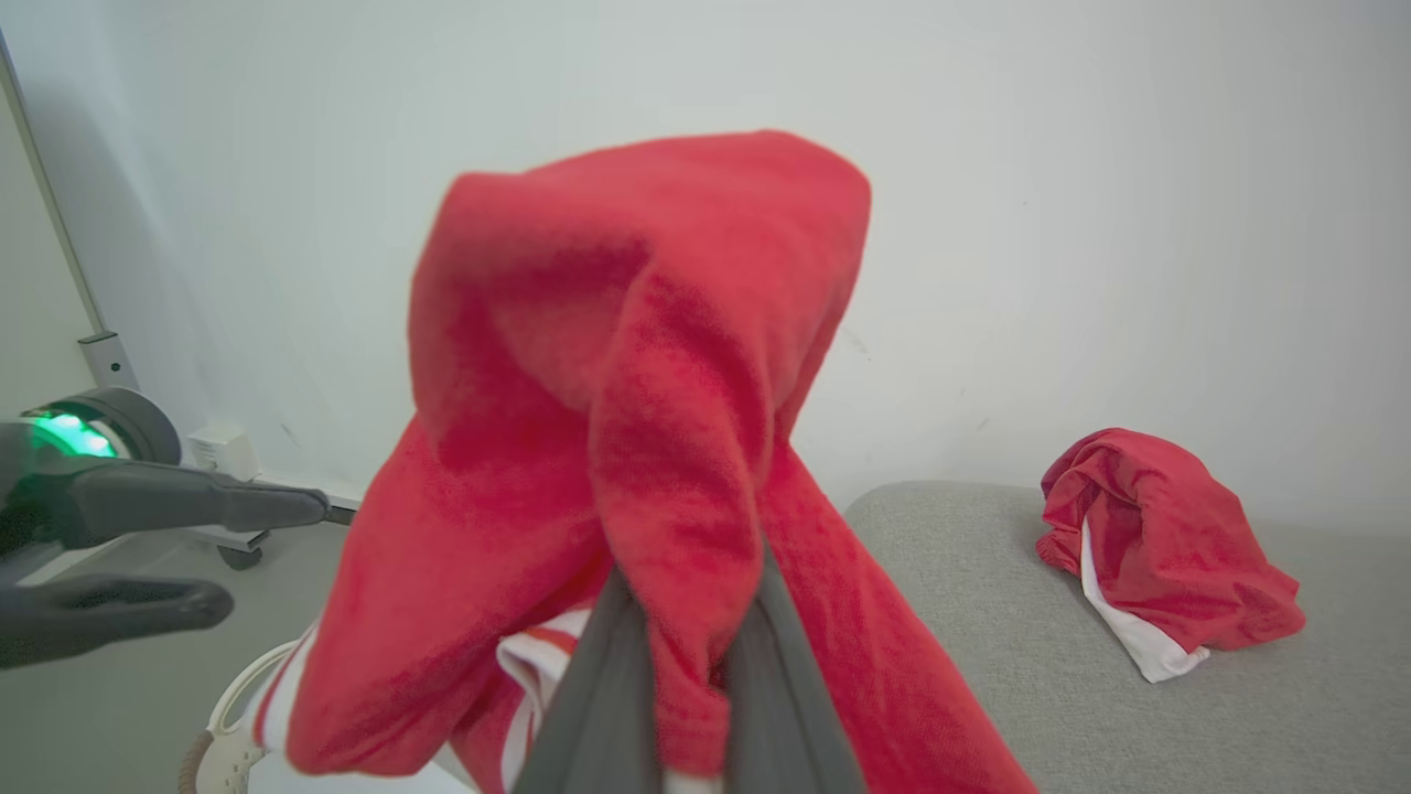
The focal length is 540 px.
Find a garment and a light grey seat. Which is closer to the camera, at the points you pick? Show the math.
Garment: pixel (1187, 591), depth ≈ 29.6 cm
Light grey seat: pixel (1281, 720), depth ≈ 26.1 cm
Depths: 26.1 < 29.6
Answer: light grey seat
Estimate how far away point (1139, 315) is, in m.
0.532
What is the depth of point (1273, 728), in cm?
25.8
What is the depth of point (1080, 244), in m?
0.517
